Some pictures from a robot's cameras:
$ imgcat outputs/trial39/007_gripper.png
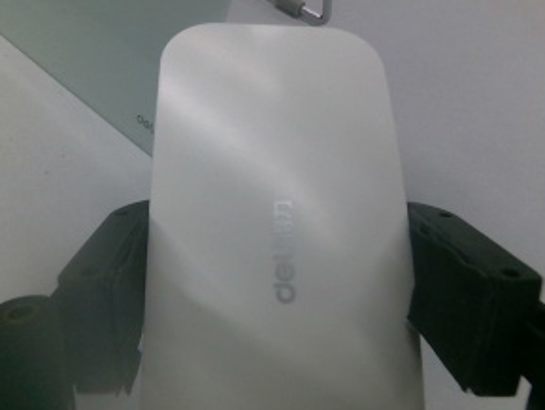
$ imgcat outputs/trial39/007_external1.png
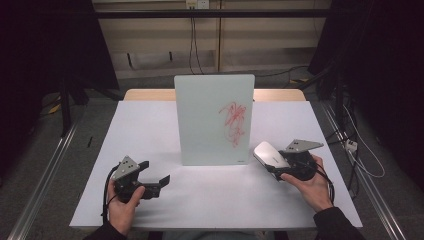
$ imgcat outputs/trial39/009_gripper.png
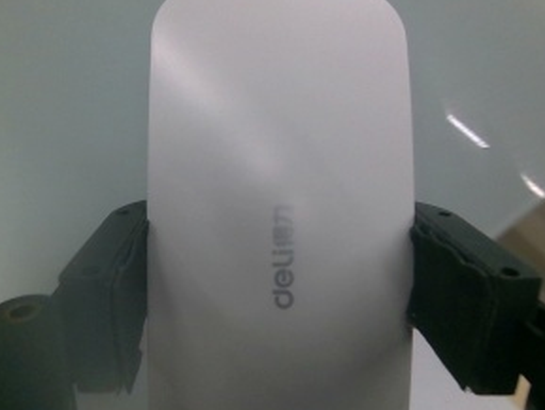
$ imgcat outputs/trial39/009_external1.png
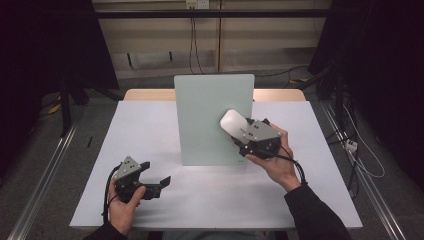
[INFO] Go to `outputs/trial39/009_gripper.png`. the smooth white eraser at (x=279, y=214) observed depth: 9 centimetres
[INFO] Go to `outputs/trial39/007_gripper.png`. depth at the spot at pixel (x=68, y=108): 20 centimetres
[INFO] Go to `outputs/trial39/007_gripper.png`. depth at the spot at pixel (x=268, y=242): 9 centimetres
